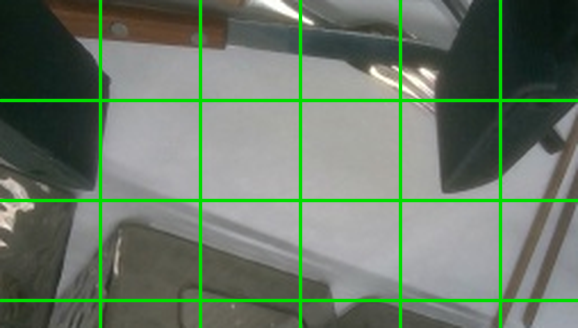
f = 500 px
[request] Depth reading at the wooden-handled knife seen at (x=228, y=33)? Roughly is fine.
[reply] 19 cm
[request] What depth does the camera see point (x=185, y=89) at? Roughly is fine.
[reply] 21 cm
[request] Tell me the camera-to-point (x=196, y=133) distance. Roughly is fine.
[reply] 23 cm
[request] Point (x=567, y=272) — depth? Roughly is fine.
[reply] 36 cm
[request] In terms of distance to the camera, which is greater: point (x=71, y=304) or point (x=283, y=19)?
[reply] point (x=71, y=304)
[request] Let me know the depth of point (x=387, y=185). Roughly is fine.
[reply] 27 cm
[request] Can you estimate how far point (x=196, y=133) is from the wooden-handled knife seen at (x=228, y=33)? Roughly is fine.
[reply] 6 cm
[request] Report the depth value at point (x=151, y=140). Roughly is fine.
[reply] 23 cm
